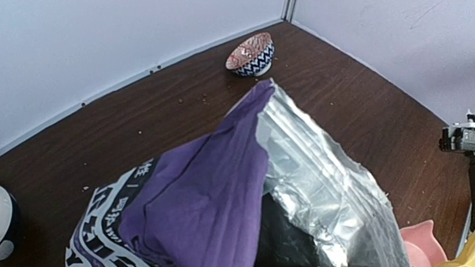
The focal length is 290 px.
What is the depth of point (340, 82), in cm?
65.3
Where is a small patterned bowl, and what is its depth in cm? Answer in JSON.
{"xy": [249, 60], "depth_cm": 55.2}
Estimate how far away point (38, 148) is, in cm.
45.3
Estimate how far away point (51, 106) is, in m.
0.50
